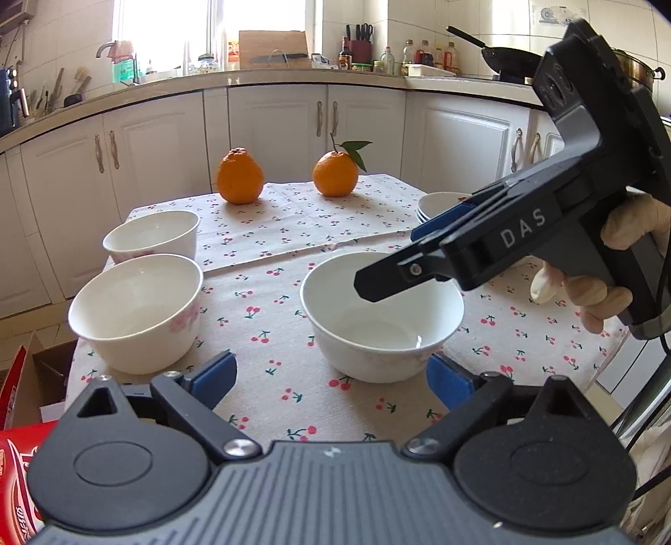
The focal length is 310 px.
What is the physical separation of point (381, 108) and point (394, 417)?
1.298 m

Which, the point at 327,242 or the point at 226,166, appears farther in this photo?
the point at 226,166

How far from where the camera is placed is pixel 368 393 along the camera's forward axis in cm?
20.0

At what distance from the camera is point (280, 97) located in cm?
99.8

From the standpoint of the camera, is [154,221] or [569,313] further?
[154,221]

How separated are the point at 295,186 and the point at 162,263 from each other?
39.9 centimetres

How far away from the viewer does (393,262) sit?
0.144 metres

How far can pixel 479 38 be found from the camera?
1.140 metres

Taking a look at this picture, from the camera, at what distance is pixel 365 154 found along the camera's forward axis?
4.148ft

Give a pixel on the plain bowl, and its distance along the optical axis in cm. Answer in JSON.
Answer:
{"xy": [382, 317], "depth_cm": 25.3}

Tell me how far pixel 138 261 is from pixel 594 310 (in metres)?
0.342

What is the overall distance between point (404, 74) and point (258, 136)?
0.823m

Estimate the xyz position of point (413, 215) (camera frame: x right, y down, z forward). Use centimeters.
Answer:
(13.1, -10.8, 48.7)

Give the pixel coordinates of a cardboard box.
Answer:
(42, 377)

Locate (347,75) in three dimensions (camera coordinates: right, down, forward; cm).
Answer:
(5.7, -79.1, 100.7)

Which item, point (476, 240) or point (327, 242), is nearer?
point (476, 240)

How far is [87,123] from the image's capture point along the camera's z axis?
0.720 metres

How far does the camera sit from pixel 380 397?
19.7 cm

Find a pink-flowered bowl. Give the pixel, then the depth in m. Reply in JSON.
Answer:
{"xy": [136, 312], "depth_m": 0.232}

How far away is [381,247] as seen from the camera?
38.2 cm
